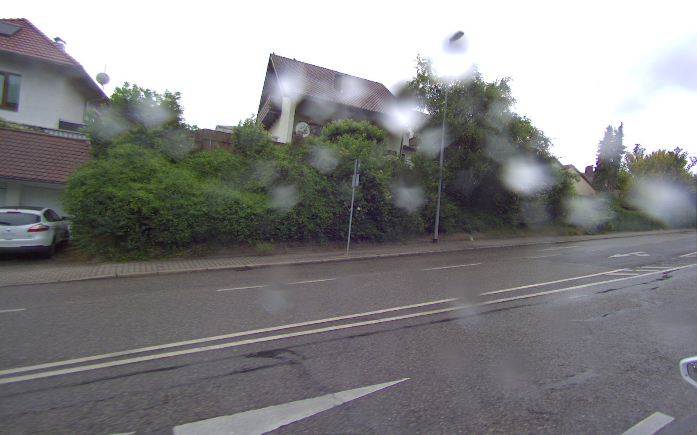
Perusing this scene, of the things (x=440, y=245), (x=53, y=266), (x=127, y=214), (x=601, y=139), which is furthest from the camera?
(x=601, y=139)

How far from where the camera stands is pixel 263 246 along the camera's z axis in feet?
42.2

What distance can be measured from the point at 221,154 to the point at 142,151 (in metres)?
3.04

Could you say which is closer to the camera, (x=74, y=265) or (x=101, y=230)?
(x=74, y=265)

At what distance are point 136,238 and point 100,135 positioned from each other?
16.1 feet

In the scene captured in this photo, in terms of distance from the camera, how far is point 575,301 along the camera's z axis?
6652 millimetres

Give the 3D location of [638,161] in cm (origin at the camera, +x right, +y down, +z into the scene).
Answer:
(4206, -828, 5225)

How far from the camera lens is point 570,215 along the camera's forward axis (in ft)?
101

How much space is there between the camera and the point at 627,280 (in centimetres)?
910

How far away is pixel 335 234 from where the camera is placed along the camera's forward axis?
15340mm

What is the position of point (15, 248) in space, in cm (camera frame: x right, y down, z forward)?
(-949, 77, 1011)

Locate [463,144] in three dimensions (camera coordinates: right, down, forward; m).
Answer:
(6.10, -3.95, 19.47)

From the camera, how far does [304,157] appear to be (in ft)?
53.4

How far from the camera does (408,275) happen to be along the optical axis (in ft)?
30.5

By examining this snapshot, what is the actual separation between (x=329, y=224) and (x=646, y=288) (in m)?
10.2

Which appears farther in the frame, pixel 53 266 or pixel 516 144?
pixel 516 144

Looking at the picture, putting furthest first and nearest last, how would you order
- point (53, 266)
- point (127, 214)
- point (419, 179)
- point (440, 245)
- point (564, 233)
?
point (564, 233) → point (419, 179) → point (440, 245) → point (127, 214) → point (53, 266)

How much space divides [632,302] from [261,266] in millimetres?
8977

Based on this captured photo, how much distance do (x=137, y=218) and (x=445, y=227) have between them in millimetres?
14478

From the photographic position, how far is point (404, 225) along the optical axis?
56.7 ft

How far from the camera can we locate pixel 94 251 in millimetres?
10754

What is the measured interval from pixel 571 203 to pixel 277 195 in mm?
26117
